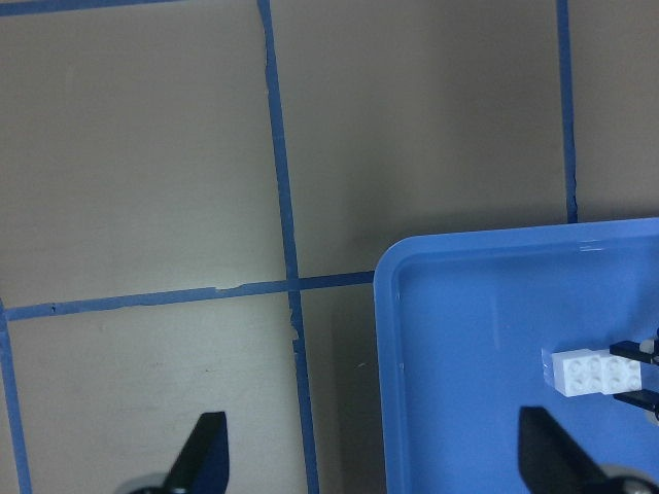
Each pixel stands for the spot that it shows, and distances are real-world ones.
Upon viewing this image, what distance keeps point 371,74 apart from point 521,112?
0.129m

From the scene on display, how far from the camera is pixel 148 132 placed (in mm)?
381

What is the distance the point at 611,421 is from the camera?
416 millimetres

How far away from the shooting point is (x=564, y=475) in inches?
4.55

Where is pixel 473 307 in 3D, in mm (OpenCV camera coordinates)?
(119, 49, 403)

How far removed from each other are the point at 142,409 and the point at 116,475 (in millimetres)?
62

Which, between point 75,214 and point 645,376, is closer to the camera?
point 75,214

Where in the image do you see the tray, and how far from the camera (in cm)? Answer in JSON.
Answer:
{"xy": [463, 360], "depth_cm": 40.6}

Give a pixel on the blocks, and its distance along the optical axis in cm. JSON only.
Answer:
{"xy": [592, 372], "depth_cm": 39.0}

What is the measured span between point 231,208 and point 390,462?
0.239 metres

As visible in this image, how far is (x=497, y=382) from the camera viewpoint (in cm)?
40.8

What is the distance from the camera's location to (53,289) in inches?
15.21

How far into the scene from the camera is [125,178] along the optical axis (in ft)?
1.256

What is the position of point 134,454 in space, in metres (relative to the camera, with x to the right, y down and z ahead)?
(-0.166, 0.172, 0.399)

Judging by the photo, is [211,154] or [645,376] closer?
[211,154]

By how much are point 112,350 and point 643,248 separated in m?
0.453

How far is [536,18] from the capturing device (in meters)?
0.390

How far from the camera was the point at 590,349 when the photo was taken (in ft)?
1.346
